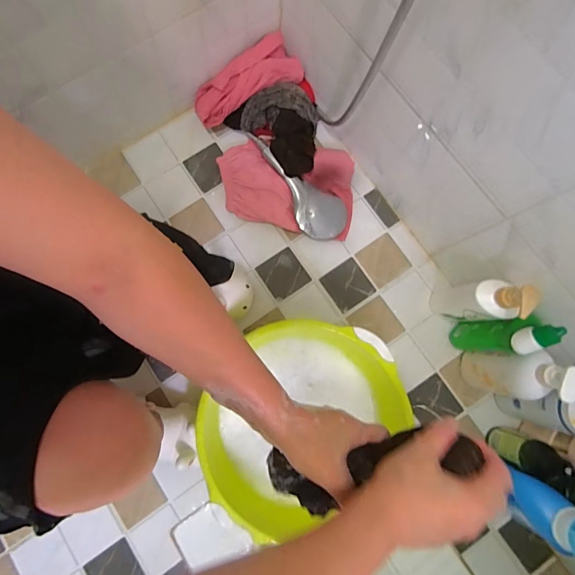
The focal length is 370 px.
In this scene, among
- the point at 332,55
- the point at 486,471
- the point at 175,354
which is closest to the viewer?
the point at 175,354

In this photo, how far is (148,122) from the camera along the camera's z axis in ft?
2.54

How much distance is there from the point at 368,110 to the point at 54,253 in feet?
2.22

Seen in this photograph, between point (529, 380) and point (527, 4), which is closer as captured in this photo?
point (527, 4)

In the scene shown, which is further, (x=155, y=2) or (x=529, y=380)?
(x=529, y=380)

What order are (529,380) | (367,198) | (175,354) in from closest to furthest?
(175,354), (529,380), (367,198)

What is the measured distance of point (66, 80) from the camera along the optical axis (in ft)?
1.82

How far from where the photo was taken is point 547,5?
390 mm

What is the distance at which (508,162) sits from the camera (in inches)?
21.78

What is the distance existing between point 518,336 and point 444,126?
35.8 cm

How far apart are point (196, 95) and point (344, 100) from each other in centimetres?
33.2

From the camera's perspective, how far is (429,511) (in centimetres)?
30.7

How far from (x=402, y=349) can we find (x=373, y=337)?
18.7 centimetres

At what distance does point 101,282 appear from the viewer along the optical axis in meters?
0.26

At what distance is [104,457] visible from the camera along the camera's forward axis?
29.5 cm

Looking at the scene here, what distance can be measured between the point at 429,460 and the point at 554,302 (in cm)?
45.4

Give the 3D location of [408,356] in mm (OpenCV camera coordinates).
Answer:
(254, 145, 835)

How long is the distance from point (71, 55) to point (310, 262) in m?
0.58

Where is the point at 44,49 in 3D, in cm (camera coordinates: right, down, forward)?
(-37.0, -36.2, 50.7)

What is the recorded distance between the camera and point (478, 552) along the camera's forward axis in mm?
803

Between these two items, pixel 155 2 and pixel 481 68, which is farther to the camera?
pixel 155 2

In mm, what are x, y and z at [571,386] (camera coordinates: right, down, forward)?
(407, 141, 593)

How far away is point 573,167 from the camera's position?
0.49 m
